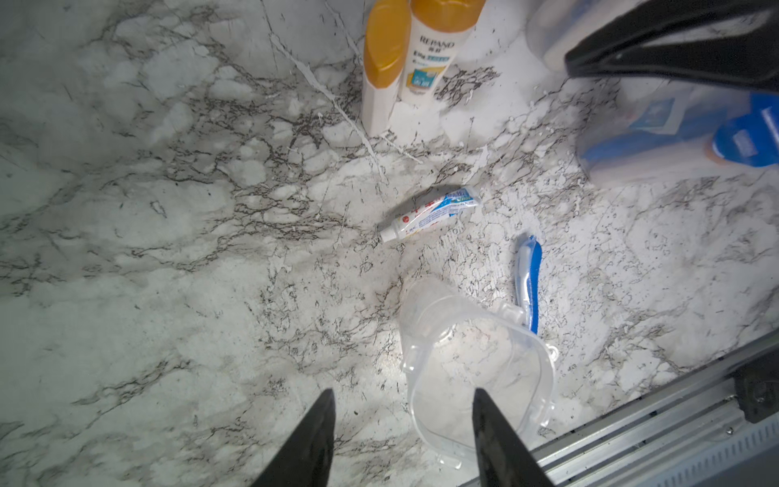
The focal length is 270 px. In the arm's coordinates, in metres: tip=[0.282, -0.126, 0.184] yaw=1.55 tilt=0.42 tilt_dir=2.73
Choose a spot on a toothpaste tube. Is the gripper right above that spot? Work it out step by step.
Toothpaste tube: pixel (452, 203)
Going straight down, the gripper lands at: (367, 288)
Gap right in the image ~ 0.079 m
Gap up in the image ~ 0.076 m
Image right, in the arm's axes = (cos(yaw), sin(yaw)) = (cos(1.55), sin(1.55)) = (0.021, 1.000)
Image up, in the arm's axes = (-sin(yaw), cos(yaw)) = (-1.000, 0.021)
Move = gap right * image right + gap up * image up = 0.079 * (0.021, 1.000) + 0.076 * (-1.000, 0.021) = (-0.074, 0.081) m
New position = tip + move = (0.282, -0.126) + (-0.074, 0.081) = (0.208, -0.045) m
Length of the move = sqrt((-0.074)**2 + 0.081**2) = 0.110 m
Lined up (within 0.02 m)? 0.110 >= 0.02, so no
